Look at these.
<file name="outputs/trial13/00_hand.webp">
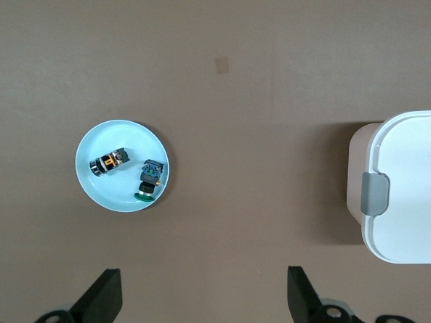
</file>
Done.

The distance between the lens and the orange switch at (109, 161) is 21.1 inches.
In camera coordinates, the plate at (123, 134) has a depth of 22.1 inches.
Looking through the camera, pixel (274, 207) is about 22.6 inches away.
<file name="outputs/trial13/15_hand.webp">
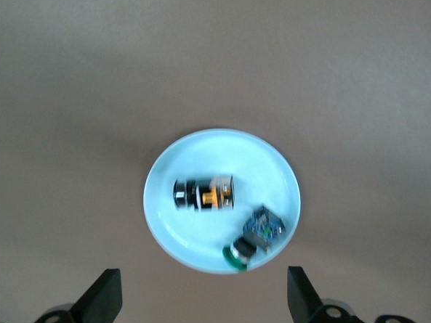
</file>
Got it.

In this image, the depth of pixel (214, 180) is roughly 12.8 inches.
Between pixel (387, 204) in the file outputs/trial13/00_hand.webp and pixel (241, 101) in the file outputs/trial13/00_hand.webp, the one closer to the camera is pixel (387, 204) in the file outputs/trial13/00_hand.webp.
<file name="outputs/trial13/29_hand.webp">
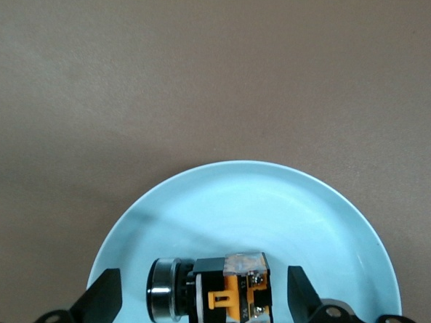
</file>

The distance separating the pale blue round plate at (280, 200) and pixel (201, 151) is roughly 2.3 inches.
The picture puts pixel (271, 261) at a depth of 7.0 inches.
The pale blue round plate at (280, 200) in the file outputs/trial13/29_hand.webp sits 7.0 inches from the camera.
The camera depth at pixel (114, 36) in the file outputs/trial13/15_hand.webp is 11.9 inches.
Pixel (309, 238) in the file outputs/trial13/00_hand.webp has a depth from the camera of 22.9 inches.
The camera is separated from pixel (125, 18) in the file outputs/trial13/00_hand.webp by 20.7 inches.
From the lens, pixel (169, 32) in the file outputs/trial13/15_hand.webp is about 11.7 inches away.
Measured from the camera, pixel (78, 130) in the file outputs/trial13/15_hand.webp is 13.3 inches away.
